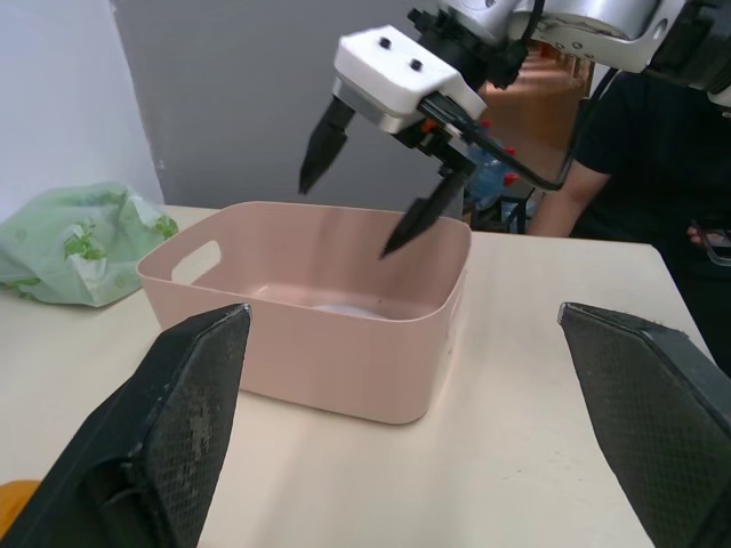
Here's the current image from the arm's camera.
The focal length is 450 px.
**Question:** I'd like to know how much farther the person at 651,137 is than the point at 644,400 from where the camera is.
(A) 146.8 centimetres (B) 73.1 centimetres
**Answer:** B

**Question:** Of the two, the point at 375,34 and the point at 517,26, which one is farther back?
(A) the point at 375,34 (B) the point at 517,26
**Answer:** B

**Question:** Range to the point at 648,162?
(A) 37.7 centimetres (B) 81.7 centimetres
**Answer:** B

